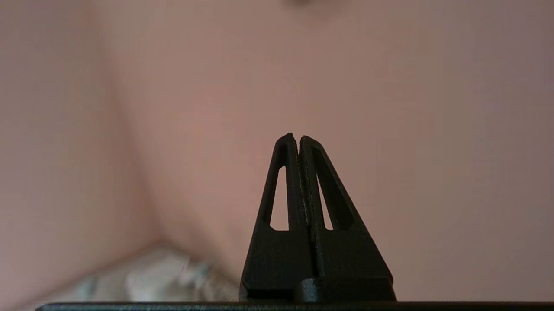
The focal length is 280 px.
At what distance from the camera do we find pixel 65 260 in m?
0.645

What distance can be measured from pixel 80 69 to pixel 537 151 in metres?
0.824

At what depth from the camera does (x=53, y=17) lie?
0.620m

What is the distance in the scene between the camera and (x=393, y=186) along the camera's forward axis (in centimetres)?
24.9

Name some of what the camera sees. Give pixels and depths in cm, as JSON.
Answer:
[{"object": "bare pink wall", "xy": [389, 108], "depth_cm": 24.1}]

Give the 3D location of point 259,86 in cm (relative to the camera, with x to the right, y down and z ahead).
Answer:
(-2.3, -8.5, 33.9)

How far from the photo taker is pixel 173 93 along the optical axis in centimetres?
49.9

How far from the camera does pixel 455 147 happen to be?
0.215 m

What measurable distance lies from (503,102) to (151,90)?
569 mm

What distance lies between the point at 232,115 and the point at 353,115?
18.3 centimetres

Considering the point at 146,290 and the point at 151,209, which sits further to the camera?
the point at 151,209

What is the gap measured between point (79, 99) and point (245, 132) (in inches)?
20.70

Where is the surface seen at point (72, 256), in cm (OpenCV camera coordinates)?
(-49.0, 23.9, 65.4)

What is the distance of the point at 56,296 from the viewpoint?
0.641m

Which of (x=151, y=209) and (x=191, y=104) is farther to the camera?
(x=151, y=209)

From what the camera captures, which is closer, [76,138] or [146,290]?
[146,290]

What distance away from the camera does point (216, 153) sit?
0.443 meters

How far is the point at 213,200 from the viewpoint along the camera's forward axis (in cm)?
49.9
